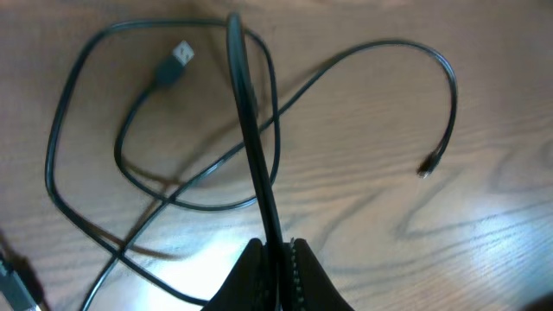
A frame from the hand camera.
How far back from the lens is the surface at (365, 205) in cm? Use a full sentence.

In camera coordinates, the surface at (365, 205) has a depth of 26.6cm.

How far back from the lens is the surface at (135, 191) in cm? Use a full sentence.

In camera coordinates, the surface at (135, 191) has a depth of 20.3cm.

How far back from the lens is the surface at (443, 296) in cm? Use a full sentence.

In camera coordinates, the surface at (443, 296) has a depth of 29.4cm.

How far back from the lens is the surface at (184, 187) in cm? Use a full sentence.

In camera coordinates, the surface at (184, 187) has a depth of 21.3cm.

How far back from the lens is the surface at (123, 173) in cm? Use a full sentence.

In camera coordinates, the surface at (123, 173) has a depth of 20.1cm.

